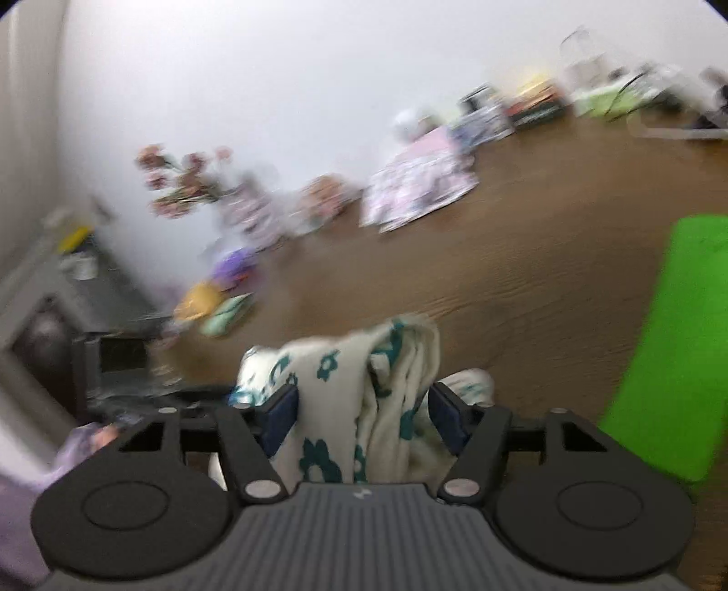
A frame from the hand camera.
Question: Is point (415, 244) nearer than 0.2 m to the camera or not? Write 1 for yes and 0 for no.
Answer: 0

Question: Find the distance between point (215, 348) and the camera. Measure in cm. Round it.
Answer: 63 cm

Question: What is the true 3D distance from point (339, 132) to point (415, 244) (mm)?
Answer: 533 mm

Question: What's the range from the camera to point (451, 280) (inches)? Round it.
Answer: 12 in

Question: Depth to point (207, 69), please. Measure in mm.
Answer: 748 mm

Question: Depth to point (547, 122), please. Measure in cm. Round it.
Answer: 48 cm

